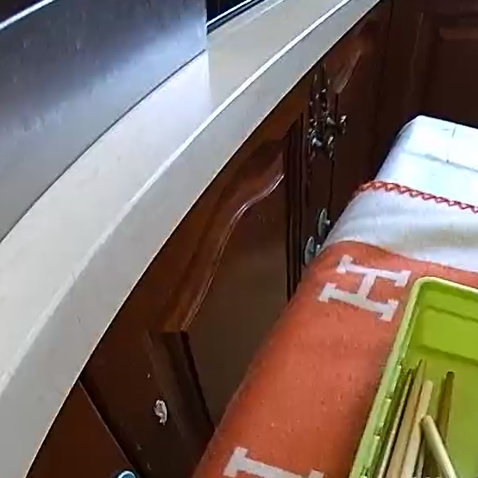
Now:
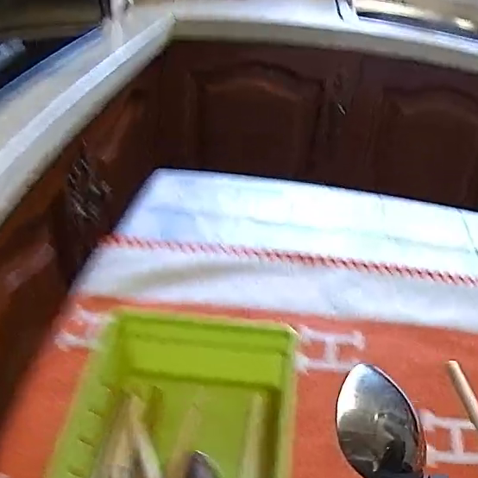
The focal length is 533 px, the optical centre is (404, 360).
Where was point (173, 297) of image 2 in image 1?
[461, 264]
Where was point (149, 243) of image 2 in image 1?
[425, 197]
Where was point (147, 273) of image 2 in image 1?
[428, 232]
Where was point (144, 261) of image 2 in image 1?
[422, 216]
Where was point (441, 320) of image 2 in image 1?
out of view
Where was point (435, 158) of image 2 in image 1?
out of view
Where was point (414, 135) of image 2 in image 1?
out of view
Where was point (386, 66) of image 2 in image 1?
out of view
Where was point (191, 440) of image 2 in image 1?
out of view
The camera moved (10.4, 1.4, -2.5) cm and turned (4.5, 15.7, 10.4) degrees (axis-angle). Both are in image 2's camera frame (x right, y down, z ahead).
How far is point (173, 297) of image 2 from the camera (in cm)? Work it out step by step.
Same point in image 1: (461, 264)
Lens distortion: too large to triangulate
Depth by eye ≈ 37.3 cm
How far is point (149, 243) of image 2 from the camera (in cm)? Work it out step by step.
Same point in image 1: (425, 197)
Lens distortion: too large to triangulate
Depth by eye ≈ 40.8 cm
